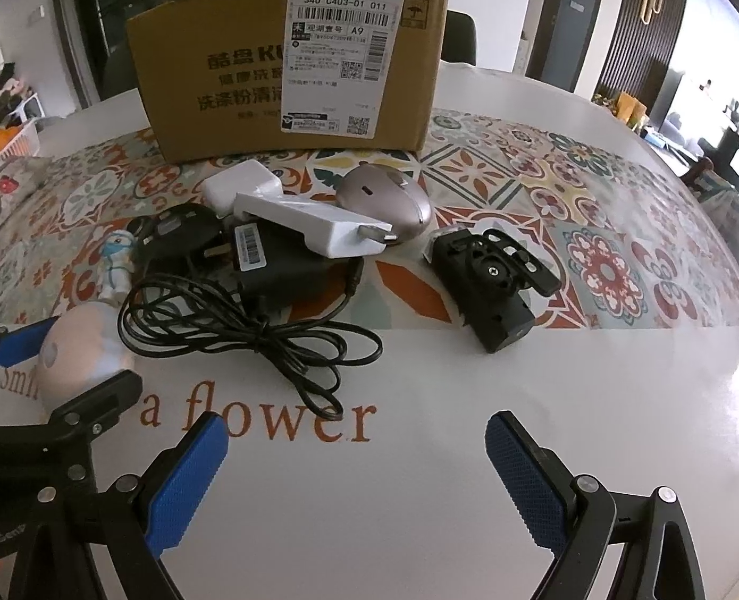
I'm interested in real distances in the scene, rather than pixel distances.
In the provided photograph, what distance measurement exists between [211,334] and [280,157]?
17.9 cm

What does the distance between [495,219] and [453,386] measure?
131 mm

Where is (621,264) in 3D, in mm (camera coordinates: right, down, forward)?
(206, -33, 209)

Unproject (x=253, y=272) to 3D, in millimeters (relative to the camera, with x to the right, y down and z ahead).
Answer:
(-50, -12, 136)

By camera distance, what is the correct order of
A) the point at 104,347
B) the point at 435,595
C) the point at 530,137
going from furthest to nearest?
the point at 530,137 → the point at 104,347 → the point at 435,595

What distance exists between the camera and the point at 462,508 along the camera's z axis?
11.6cm

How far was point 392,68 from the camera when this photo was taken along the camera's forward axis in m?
0.191

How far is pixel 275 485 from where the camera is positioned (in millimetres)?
117

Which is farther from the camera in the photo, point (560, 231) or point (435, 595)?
point (560, 231)

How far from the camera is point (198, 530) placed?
10.1 cm

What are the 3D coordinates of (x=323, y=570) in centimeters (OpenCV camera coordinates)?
(-1.7, 10.8, 9.8)

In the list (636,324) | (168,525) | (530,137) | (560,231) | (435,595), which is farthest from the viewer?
(530,137)

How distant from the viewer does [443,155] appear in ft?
0.865

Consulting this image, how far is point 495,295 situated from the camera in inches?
5.92

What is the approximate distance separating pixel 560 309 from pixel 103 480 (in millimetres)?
273

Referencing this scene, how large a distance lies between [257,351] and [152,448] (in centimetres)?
7.3

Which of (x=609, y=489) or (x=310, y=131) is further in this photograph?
(x=310, y=131)

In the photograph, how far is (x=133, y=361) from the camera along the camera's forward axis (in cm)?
13.3

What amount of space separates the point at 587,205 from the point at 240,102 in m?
0.310

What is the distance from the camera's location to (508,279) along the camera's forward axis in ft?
0.481

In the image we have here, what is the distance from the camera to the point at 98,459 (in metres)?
0.108

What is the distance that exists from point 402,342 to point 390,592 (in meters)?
0.117

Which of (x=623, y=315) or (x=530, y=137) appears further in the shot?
(x=530, y=137)
